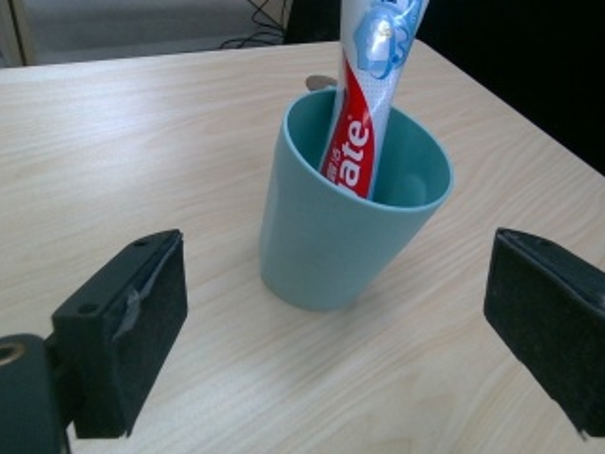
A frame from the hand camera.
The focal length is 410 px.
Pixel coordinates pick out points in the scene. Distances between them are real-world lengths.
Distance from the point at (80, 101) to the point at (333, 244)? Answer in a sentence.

The direct distance between the point at (333, 244) and the point at (80, 101) works out to 23.8 cm.

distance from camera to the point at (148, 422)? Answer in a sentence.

The point at (148, 422) is at a depth of 18.3 cm.

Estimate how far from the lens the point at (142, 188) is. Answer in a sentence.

The depth of the point at (142, 188) is 27.0 cm.

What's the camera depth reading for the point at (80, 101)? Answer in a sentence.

The point at (80, 101) has a depth from the camera of 30.6 cm.

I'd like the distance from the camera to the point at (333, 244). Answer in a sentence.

The depth of the point at (333, 244) is 19.3 cm.

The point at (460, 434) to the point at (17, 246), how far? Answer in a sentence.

Measured in 3D, the distance from the point at (460, 434) to the point at (17, 246) is 26.1 cm.

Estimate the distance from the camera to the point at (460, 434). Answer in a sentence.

In camera coordinates, the point at (460, 434) has a depth of 22.3 cm.

